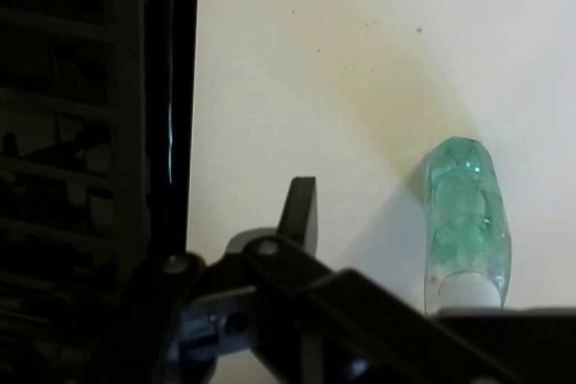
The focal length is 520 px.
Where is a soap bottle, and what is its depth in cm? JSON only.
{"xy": [468, 214], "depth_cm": 26.6}
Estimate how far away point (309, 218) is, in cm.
13.4
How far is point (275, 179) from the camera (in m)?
0.364
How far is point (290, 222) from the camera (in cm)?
12.8
